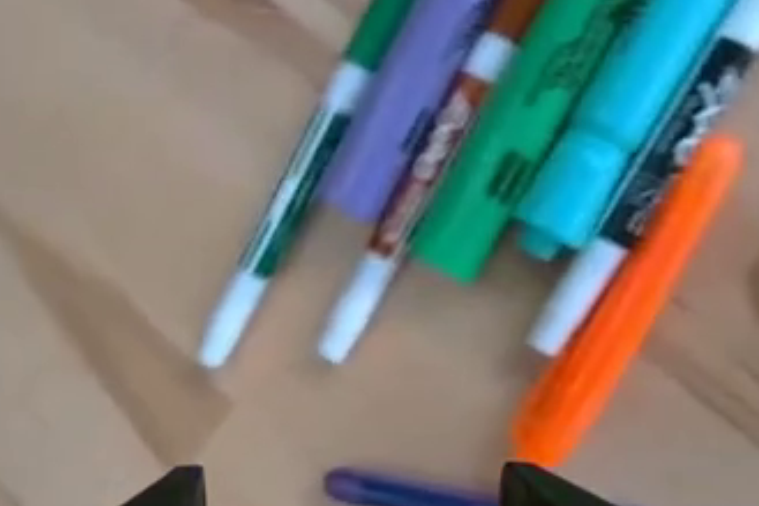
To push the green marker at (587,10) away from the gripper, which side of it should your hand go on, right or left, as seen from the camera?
left
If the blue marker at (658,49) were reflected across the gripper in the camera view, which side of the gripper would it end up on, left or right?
left
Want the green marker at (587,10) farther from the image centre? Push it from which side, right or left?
left
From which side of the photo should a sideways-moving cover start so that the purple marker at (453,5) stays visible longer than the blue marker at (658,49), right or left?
right
